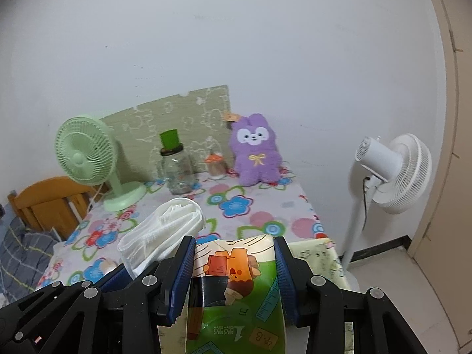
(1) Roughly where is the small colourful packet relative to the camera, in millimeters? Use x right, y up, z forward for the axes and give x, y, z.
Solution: [1, -64, 87]
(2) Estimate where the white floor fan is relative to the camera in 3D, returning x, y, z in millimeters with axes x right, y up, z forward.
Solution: [526, 72, 485]
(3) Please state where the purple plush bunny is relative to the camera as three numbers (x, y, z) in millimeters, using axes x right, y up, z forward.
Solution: [53, 139, 556]
